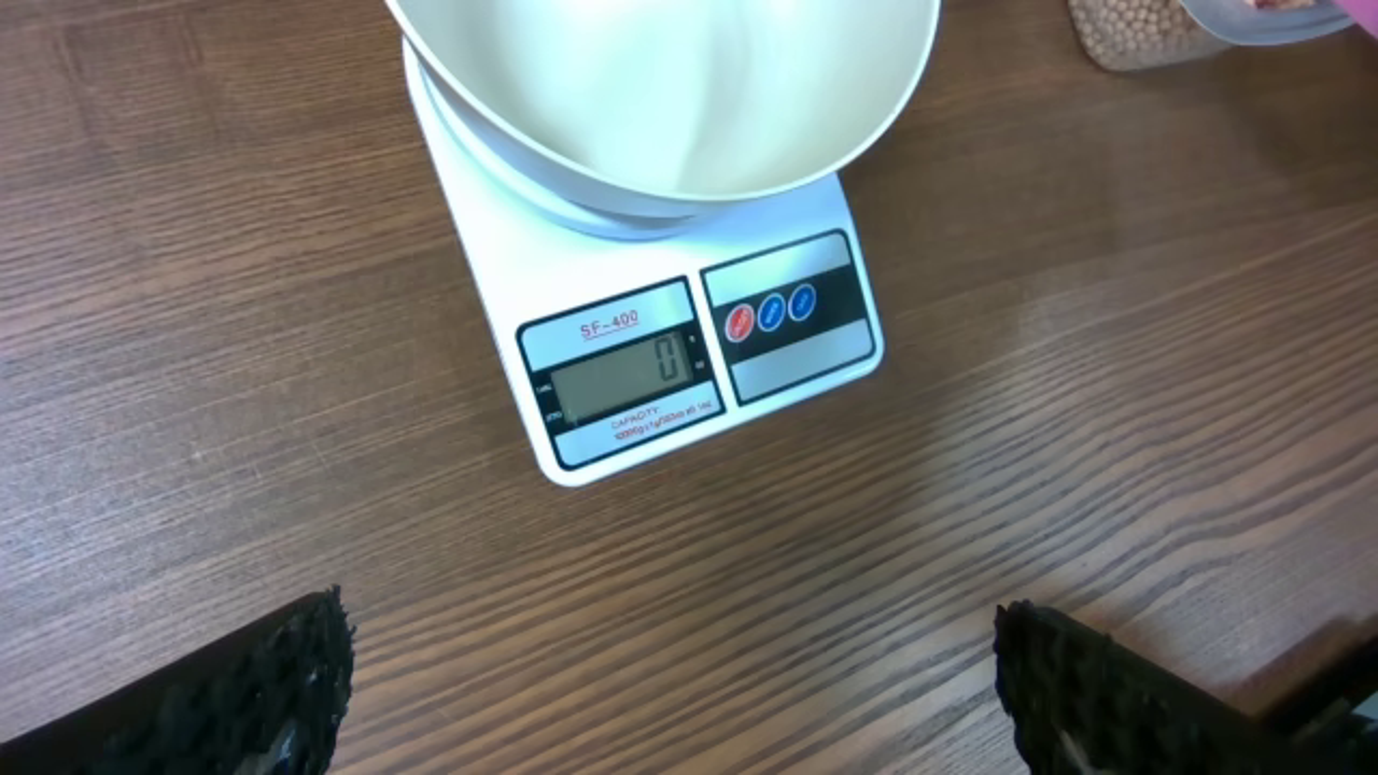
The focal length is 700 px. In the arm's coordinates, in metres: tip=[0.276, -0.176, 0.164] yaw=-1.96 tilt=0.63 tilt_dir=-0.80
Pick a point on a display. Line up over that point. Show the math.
Display: at (634, 373)
Where the gripper would land: (556, 527)
Gap right in the image ≈ 0.024 m
Gap up in the image ≈ 0.057 m
Image right, in the arm's axes = (cos(yaw), sin(yaw)) = (cos(-1.96), sin(-1.96)) = (-0.379, -0.925)
Image up, in the arm's axes = (-sin(yaw), cos(yaw)) = (0.925, -0.379)
Move = gap right × image right + gap up × image up = 0.024 × (-0.379, -0.925) + 0.057 × (0.925, -0.379) = (0.044, -0.044) m
New position = tip + move = (0.276, -0.176) + (0.044, -0.044) = (0.320, -0.220) m
Length of the move = √(0.044² + (-0.044)²) = 0.062 m
Already lined up (within 0.02 m)? 0.062 ≥ 0.02, so no
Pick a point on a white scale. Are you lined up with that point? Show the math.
White scale: at (668, 334)
Where the gripper would land: (556, 527)
Gap right in the image ≈ 0.037 m
Gap up in the image ≈ 0.073 m
Image right, in the arm's axes = (cos(yaw), sin(yaw)) = (cos(-1.96), sin(-1.96)) = (-0.379, -0.925)
Image up, in the arm's axes = (-sin(yaw), cos(yaw)) = (0.925, -0.379)
Move = gap right × image right + gap up × image up = 0.037 × (-0.379, -0.925) + 0.073 × (0.925, -0.379) = (0.054, -0.062) m
New position = tip + move = (0.276, -0.176) + (0.054, -0.062) = (0.330, -0.238) m
Length of the move = √(0.054² + (-0.062)²) = 0.082 m
Lined up (within 0.02 m)? 0.082 ≥ 0.02, so no
